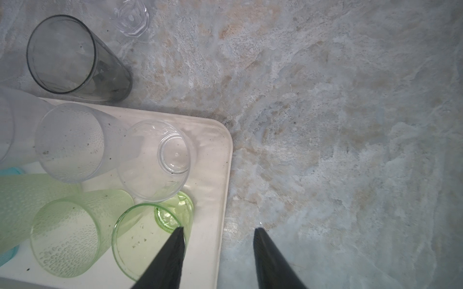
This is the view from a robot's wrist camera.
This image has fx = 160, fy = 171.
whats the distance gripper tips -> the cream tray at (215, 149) The cream tray at (215, 149) is 14.3 centimetres away.
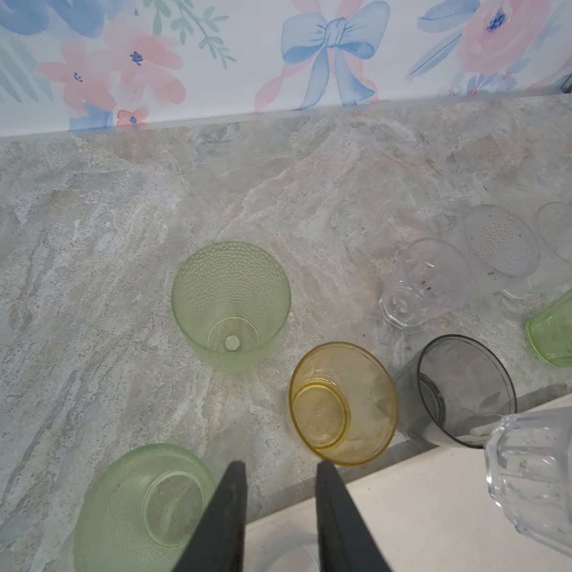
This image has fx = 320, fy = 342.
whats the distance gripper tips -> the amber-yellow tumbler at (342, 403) The amber-yellow tumbler at (342, 403) is 20.2 centimetres away.
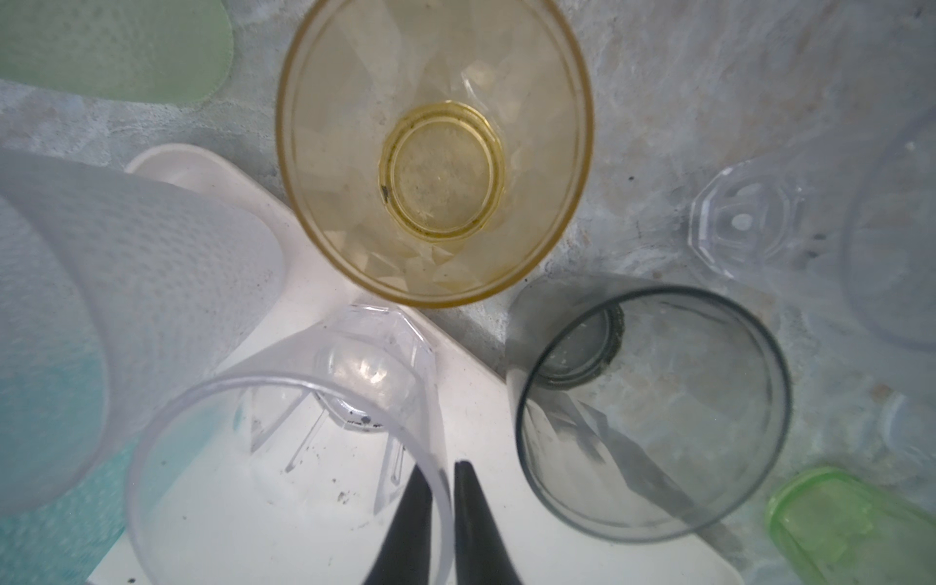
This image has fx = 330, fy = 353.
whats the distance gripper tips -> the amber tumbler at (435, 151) The amber tumbler at (435, 151) is 12.2 centimetres away.
